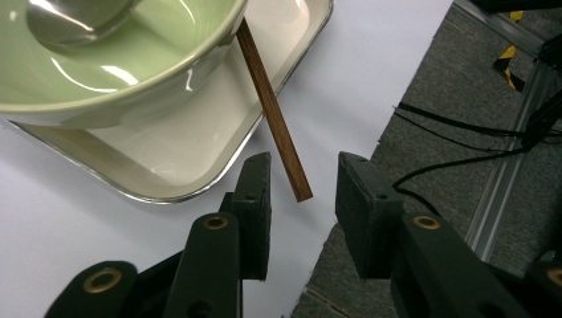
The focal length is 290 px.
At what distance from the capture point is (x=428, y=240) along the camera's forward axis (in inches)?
2.41

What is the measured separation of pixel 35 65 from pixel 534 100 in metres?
1.281

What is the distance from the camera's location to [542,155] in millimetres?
924

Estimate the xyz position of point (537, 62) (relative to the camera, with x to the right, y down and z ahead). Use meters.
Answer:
(0.901, -0.335, 1.000)

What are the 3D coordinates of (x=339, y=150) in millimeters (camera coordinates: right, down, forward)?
(31, -4, 152)

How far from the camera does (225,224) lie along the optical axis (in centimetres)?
6.8

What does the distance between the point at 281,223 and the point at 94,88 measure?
104 mm

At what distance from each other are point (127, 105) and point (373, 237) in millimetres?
75

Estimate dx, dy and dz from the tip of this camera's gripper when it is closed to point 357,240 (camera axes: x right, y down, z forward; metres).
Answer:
(0.013, 0.016, -0.032)

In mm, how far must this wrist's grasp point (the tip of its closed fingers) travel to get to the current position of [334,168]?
41

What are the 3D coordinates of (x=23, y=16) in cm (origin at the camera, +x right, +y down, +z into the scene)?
(-10.9, -6.0, 12.2)

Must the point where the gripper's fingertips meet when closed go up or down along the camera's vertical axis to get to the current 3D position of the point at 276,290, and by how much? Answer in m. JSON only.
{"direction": "down", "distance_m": 0.054}

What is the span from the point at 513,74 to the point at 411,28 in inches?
42.74

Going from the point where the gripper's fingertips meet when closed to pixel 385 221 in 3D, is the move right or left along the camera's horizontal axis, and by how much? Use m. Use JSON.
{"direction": "right", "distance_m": 0.017}

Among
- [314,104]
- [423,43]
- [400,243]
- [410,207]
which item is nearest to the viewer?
[400,243]

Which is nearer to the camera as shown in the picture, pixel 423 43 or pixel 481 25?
pixel 423 43

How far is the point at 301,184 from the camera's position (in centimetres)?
11.4

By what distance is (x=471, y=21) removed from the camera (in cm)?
98.7

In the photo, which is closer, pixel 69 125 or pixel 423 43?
pixel 69 125

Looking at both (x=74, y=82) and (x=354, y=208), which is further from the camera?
(x=74, y=82)

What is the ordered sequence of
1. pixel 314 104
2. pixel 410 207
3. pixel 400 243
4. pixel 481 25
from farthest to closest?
pixel 481 25
pixel 410 207
pixel 314 104
pixel 400 243

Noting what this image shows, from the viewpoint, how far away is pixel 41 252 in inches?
4.69

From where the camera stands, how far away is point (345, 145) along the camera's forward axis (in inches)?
6.02

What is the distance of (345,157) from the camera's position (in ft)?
0.319

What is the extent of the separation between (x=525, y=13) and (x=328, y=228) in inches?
53.08

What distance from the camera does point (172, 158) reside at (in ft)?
0.441

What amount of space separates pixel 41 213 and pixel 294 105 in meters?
0.125
